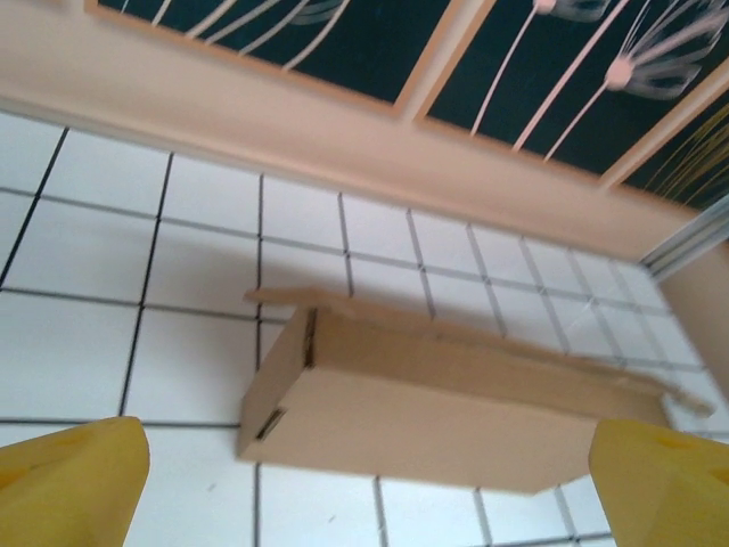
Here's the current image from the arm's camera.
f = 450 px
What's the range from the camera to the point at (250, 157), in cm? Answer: It's 54.0cm away.
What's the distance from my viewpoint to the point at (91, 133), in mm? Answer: 463mm, roughly.
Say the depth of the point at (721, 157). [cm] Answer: The camera is 66.2cm from the point at (721, 157).
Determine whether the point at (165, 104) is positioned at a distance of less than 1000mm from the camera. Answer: Yes
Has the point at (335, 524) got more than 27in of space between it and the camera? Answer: No
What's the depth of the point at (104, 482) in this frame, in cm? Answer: 8.0cm or so.
